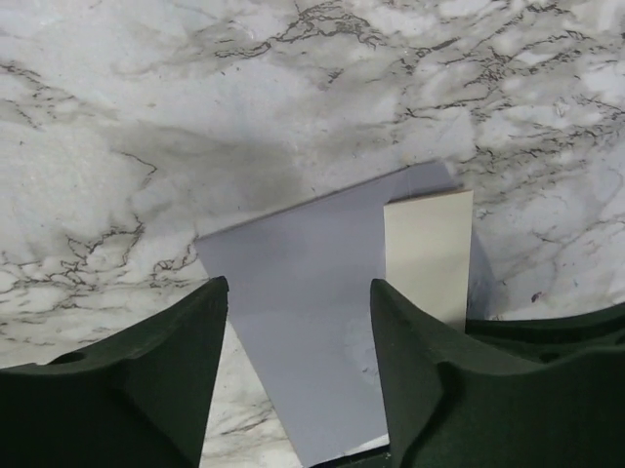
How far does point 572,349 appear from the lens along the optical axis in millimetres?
183

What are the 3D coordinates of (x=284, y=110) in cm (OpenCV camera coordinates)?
(-1.3, -5.4, 16.1)

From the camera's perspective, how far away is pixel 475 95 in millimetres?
184

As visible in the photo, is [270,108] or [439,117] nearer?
[270,108]

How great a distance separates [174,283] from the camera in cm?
18.5

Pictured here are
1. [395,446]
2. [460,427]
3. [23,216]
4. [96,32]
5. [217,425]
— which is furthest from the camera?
[217,425]

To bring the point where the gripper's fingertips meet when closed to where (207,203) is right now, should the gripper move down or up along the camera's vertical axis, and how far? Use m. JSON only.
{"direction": "up", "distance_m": 0.035}

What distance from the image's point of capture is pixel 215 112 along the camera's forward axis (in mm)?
153

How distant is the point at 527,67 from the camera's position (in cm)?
18.6

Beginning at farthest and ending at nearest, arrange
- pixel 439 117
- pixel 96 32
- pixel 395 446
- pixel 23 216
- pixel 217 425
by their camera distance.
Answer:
pixel 217 425
pixel 439 117
pixel 23 216
pixel 96 32
pixel 395 446

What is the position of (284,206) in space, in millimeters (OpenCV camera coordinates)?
(-15, -16, 183)

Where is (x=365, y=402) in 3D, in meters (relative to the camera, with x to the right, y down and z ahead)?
(0.037, 0.121, 0.283)

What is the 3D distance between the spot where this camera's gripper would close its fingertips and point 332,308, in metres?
0.08

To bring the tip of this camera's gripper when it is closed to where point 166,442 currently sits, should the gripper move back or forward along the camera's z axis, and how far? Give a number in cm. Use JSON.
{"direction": "back", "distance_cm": 6.1}

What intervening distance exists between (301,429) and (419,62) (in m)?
0.25

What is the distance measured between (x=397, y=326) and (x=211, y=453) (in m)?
0.22

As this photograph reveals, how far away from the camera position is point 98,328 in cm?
18.5

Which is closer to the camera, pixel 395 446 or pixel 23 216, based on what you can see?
pixel 395 446

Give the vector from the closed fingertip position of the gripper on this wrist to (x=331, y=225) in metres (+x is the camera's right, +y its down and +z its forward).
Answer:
(0.015, -0.025, 0.047)

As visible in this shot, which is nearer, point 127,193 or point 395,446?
point 395,446

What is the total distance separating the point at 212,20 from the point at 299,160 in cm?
6.4

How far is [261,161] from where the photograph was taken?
0.554ft

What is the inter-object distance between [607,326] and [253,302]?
177 mm

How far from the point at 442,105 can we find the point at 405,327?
0.13 metres

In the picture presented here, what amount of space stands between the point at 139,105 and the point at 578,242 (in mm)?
285

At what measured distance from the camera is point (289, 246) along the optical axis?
195 mm

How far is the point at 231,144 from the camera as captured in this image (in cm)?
16.1
